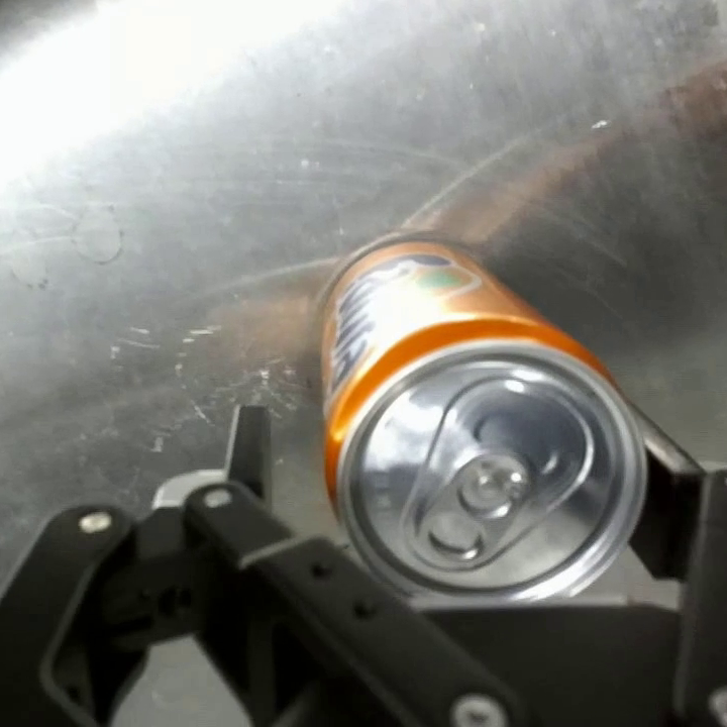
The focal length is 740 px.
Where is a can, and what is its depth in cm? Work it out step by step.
Location: (487, 455)
Edge pixels: (325, 421), (634, 415)
Span in the image = sqrt((634 - 325)**2 + (421 - 415)**2) = 309 px
Physical span ~ 5.4 cm
Distance from the camera = focal length * physical span / span in the image = 740 * 5.4 / 309 = 12.9 cm
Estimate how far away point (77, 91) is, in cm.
21.0
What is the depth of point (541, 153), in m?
0.213
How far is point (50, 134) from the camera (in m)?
0.214
